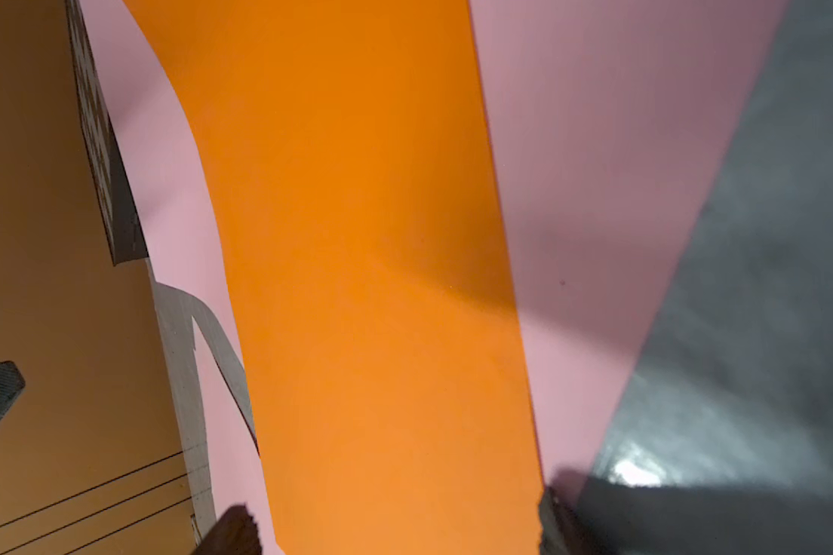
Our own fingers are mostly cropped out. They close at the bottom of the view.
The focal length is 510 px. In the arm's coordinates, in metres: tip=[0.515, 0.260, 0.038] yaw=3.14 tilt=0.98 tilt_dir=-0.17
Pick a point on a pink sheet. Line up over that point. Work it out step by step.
Pink sheet: at (622, 44)
Going straight down, the gripper lands at: (503, 473)
Error right in the picture ≈ 0.016 m
Error up in the picture ≈ 0.080 m
Picture right, in the arm's axes = (cos(yaw), sin(yaw)) = (cos(3.14), sin(3.14)) = (-1.000, 0.002)
Picture up, in the arm's axes = (-sin(yaw), cos(yaw)) = (-0.002, -1.000)
Move = error right × picture right + error up × picture up = 0.016 × (-1.000, 0.002) + 0.080 × (-0.002, -1.000) = (-0.016, -0.080) m
Goal = tip + move = (0.515, 0.260) + (-0.016, -0.080) = (0.499, 0.180) m
Distance to move = √((-0.016)² + (-0.080)²) = 0.082 m
Already lined up (within 0.02 m)? 0.082 ≥ 0.02, so no
